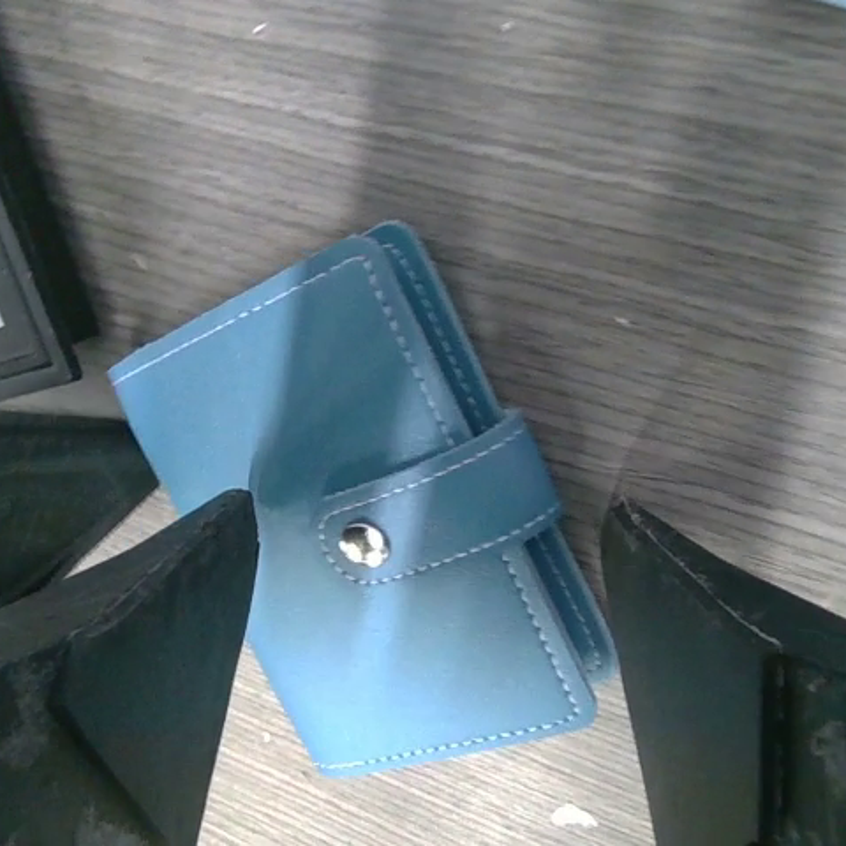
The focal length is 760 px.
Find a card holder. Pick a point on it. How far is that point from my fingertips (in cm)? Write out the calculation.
Where the fingertips would meet: at (427, 511), depth ≈ 14.9 cm
Card holder: at (311, 397), depth ≈ 14.3 cm
Forward = object depth - fingertip depth = 14.3 - 14.9 = -0.6 cm
Right of the fingertips ≈ -2.2 cm
Down from the fingertips ≈ -2.2 cm
Total distance = √(forward² + right² + down²) = √((-0.6)² + (-2.2)² + (-2.2)²) = 3.2 cm
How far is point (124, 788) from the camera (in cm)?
8.5
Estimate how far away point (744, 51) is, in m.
0.120
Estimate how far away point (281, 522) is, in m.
0.152
